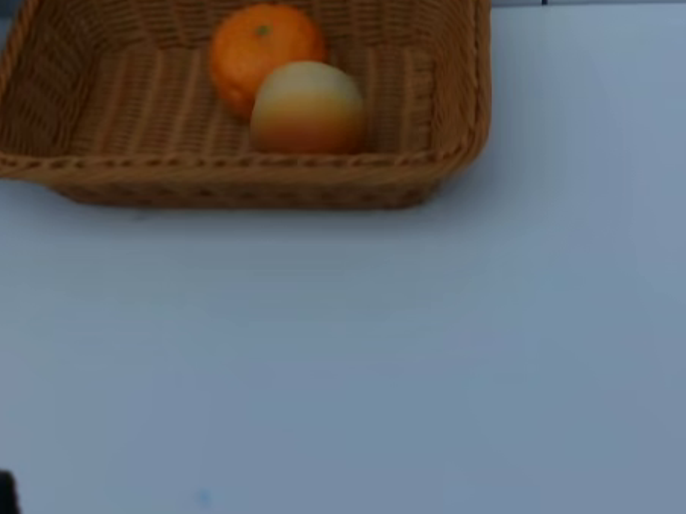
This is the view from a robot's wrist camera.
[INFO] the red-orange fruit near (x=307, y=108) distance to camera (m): 0.505
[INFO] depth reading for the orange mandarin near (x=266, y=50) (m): 0.552
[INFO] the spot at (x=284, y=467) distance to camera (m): 0.462
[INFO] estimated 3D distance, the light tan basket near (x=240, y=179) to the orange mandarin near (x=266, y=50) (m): 0.098
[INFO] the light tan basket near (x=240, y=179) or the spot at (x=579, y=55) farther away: spot at (x=579, y=55)
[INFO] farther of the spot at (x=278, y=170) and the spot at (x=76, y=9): spot at (x=76, y=9)
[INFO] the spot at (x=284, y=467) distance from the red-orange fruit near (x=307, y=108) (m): 0.194
